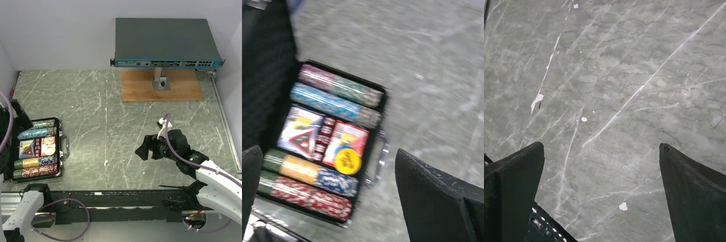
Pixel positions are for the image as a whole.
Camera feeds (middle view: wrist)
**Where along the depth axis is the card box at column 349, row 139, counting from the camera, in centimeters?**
45 centimeters

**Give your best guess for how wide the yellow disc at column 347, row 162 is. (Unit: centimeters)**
5 centimeters

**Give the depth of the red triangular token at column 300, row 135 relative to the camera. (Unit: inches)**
17 inches

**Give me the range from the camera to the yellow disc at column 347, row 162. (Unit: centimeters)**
44 centimeters

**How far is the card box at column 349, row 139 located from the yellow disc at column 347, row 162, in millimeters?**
48 millimeters

